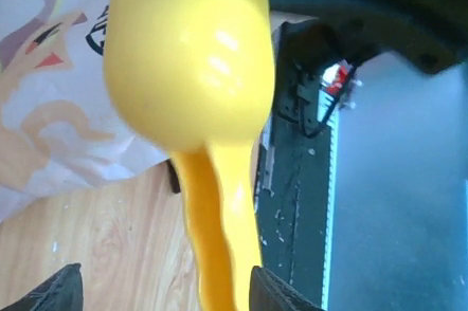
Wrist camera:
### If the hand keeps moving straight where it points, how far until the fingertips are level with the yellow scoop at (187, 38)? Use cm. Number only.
4.7

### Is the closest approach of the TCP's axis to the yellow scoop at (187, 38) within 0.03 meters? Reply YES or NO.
NO

